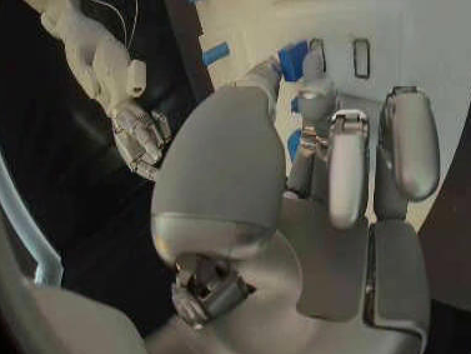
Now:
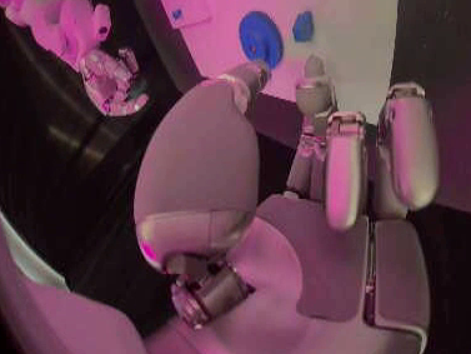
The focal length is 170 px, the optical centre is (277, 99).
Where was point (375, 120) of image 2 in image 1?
hidden
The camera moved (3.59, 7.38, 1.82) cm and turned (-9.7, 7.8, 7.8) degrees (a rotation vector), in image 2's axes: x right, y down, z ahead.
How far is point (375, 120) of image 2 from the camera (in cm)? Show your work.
Match in image 1: hidden, so can't triangulate
Depth ≈ 16.8 cm
